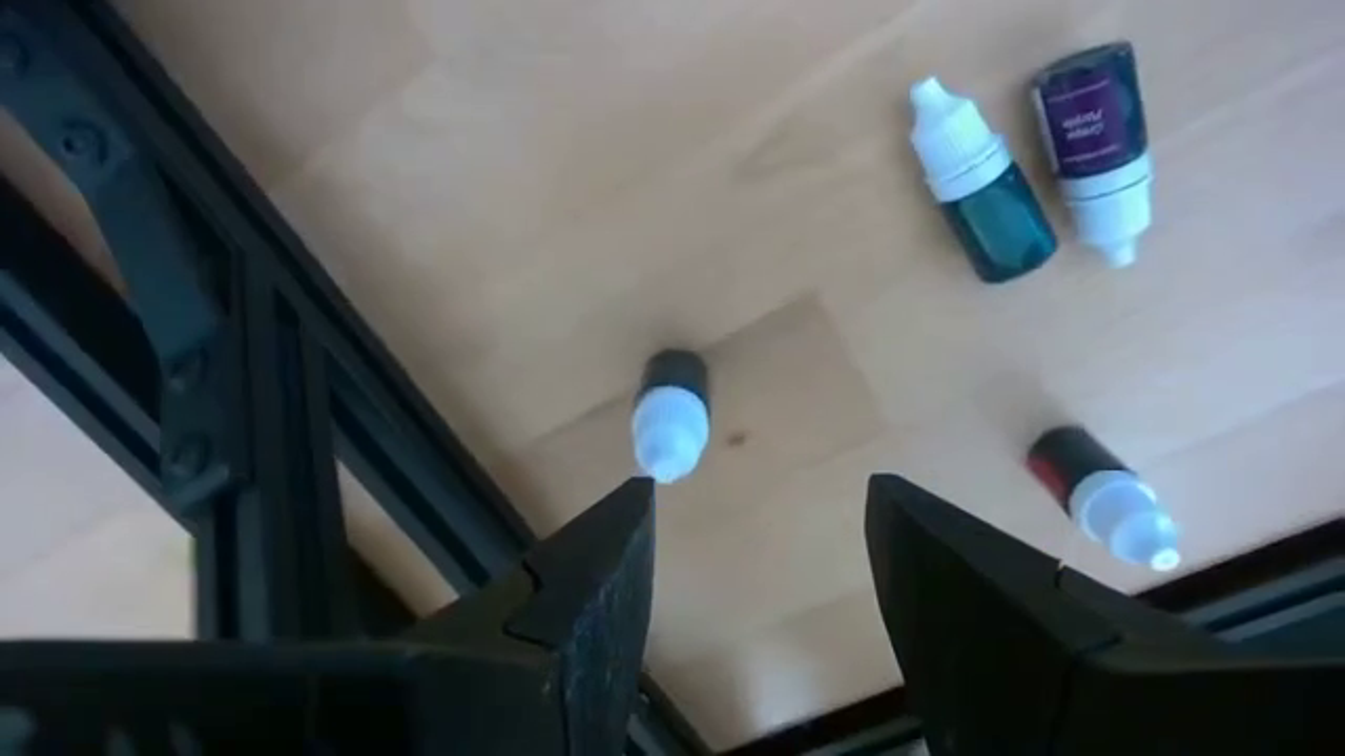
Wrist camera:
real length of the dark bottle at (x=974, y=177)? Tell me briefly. Probably 5.3 cm.
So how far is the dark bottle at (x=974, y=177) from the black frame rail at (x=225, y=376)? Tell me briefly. Estimated: 17.4 cm.
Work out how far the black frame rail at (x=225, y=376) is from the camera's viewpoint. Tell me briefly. About 14.1 cm from the camera.
